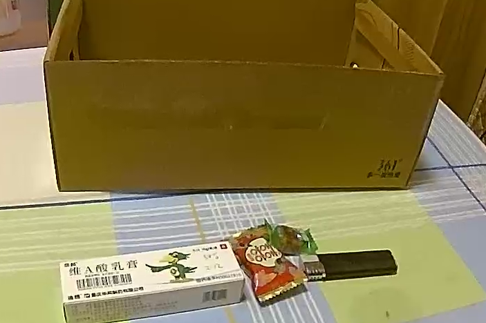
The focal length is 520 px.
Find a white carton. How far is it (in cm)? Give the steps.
Position in the image: (180, 279)
Endpoints: (63, 295), (242, 271)
Apparent span = √((242 - 63)² + (295 - 271)²) = 181 px
Real span ≈ 12.5 cm
Distance = focal length · real span / apparent span = 520 · 12.5 / 181 = 35.9 cm
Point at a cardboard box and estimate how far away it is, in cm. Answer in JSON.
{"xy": [173, 82], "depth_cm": 38.2}
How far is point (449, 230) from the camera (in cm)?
44.2
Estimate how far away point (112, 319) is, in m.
0.350
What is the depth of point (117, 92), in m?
0.385
